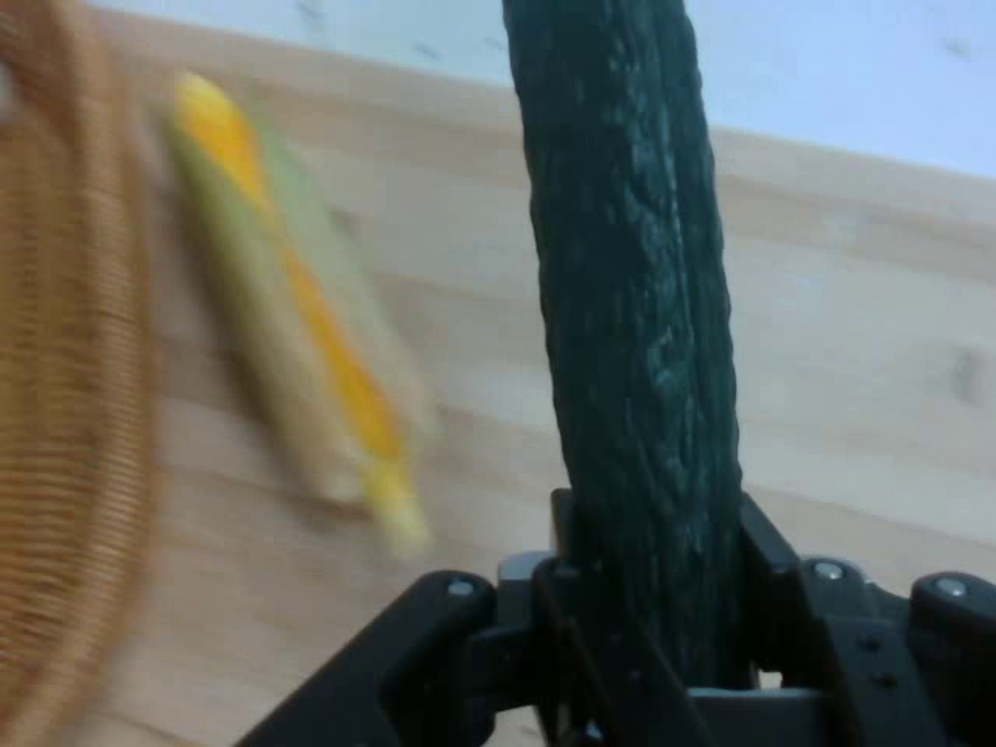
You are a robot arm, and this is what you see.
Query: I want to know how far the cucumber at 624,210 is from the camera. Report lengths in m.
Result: Estimated at 0.14 metres.
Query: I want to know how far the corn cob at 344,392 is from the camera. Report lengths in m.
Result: Estimated at 0.32 metres.
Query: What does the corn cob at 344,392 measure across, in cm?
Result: About 5 centimetres, judging by the image.
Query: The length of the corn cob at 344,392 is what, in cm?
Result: Somewhere around 20 centimetres.
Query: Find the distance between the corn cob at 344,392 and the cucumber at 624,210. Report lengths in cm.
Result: ~19 centimetres
